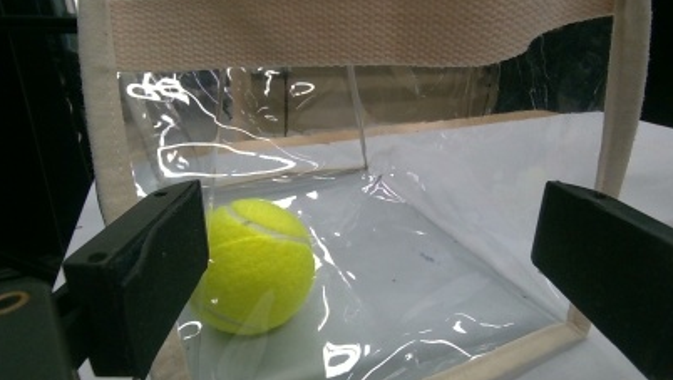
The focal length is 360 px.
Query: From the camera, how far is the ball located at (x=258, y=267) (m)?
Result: The depth is 0.177 m.
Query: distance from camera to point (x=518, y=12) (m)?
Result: I'd say 0.114 m.
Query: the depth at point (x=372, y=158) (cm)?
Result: 44.0 cm.
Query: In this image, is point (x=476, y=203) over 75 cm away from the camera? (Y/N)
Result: N.
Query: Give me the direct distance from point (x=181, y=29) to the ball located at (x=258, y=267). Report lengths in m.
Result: Just about 0.109 m.
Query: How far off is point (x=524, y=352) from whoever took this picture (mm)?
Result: 187 mm.
